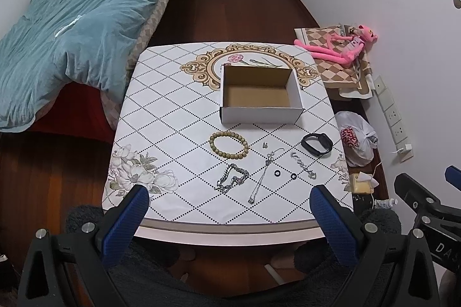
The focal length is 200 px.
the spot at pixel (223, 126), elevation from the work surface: 0.0 inches
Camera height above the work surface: 15.8 inches
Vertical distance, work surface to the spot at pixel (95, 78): 2.9 inches
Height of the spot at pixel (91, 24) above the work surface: 6.5 inches
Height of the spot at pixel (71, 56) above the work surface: 5.8 inches
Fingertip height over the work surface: 10.6 inches
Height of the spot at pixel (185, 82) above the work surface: 0.0 inches
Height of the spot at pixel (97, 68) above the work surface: 3.6 inches
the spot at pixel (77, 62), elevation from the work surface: 5.0 inches
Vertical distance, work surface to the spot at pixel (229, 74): 1.6 inches
